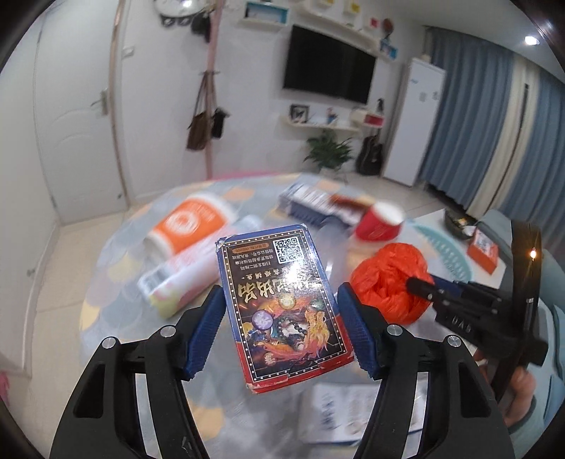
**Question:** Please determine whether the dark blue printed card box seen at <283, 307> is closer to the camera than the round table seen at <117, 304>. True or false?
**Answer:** true

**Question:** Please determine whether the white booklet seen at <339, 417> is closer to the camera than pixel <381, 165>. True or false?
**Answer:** true

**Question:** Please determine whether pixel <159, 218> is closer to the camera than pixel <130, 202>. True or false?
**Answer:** true

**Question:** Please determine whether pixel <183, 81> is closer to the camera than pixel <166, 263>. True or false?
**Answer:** false

